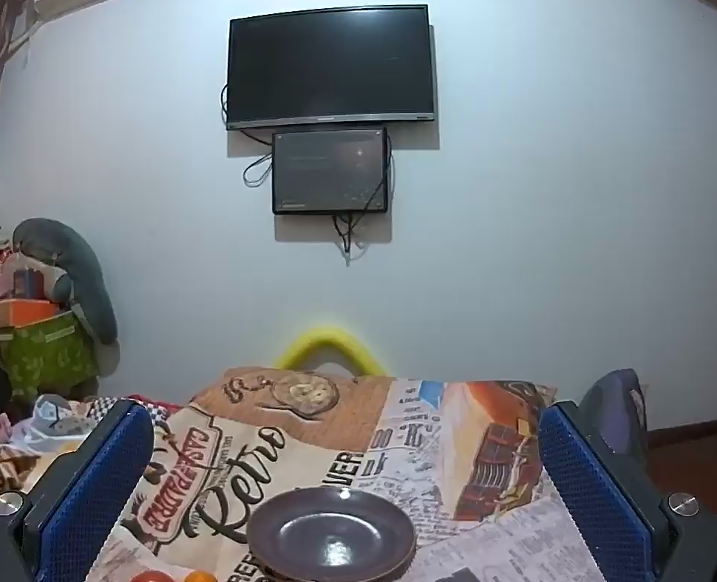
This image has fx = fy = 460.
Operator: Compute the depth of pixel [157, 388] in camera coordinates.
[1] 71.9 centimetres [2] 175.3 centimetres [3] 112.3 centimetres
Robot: [2] 175.3 centimetres
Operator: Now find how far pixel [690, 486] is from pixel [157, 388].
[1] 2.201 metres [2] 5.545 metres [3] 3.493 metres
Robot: [1] 2.201 metres
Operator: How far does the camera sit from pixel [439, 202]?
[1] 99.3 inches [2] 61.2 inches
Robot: [2] 61.2 inches
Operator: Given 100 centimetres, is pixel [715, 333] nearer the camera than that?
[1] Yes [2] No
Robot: [2] No
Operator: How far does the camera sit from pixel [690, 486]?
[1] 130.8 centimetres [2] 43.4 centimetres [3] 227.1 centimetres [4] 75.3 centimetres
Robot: [1] 130.8 centimetres
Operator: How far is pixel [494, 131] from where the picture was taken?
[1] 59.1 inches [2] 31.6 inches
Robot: [1] 59.1 inches
